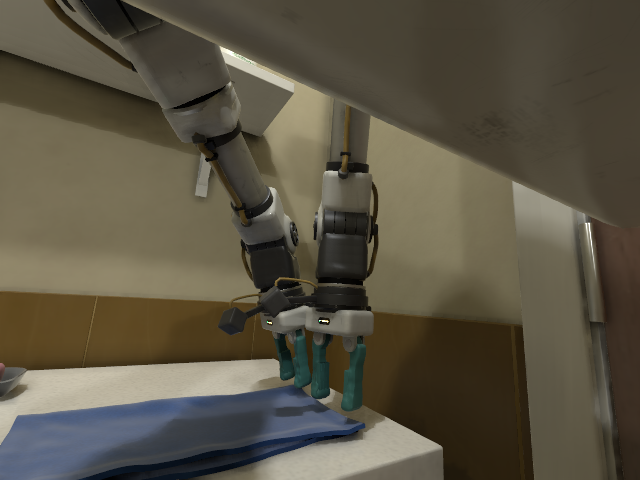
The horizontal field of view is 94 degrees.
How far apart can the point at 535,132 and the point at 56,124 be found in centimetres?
75.4

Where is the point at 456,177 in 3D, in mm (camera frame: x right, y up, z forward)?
(218, 100, 475)

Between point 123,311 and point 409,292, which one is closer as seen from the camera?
point 409,292

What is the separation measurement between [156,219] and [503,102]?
67.6 cm

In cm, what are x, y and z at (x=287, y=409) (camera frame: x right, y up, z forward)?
(-3.9, -20.3, 35.6)

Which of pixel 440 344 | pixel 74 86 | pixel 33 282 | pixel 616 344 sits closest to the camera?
pixel 616 344

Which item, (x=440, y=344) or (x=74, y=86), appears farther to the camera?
(x=74, y=86)

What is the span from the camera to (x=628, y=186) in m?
0.084

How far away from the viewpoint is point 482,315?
40.6cm

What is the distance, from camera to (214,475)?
233 mm

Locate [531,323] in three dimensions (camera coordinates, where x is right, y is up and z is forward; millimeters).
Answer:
(212, -84, 298)

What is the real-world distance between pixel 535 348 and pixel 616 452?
90mm

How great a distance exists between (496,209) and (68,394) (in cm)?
62.3

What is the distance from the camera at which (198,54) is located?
22.4 cm

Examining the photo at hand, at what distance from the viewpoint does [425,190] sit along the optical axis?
52.6 centimetres

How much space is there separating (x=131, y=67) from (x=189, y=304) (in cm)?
48.9

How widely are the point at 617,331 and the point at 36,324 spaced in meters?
0.775

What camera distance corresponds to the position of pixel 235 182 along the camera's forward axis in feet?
1.075

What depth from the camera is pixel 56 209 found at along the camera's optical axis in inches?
21.14

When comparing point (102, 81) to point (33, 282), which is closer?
point (33, 282)

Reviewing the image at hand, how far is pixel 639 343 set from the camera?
244 millimetres

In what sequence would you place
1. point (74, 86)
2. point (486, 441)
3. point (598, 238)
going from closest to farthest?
point (598, 238), point (486, 441), point (74, 86)

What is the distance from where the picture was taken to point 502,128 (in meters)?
0.061
